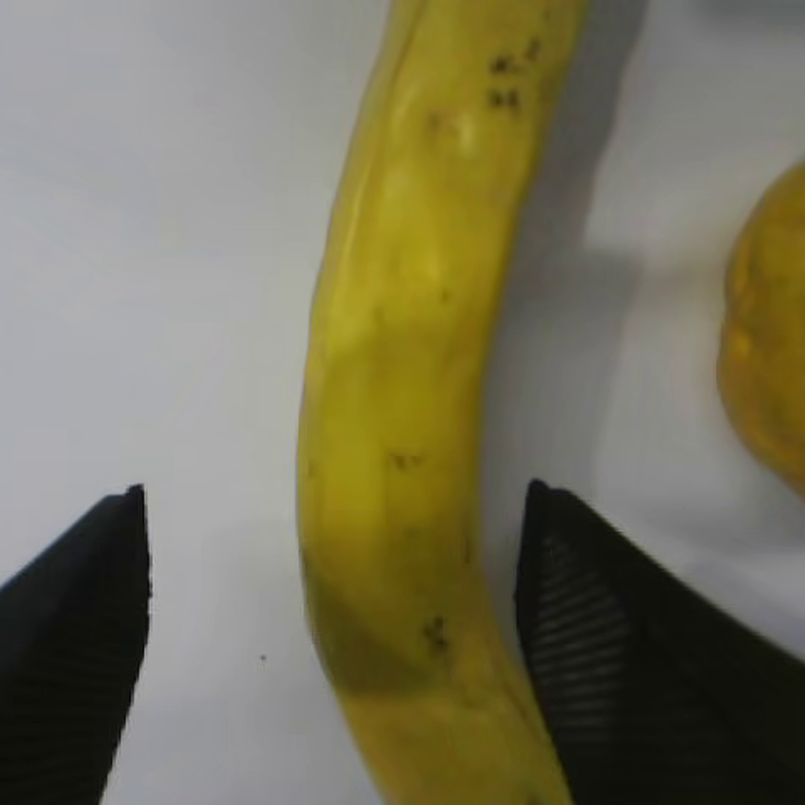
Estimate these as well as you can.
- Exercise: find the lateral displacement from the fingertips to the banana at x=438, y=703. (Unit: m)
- 0.02m right.
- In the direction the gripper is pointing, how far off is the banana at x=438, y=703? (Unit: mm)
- 6mm.
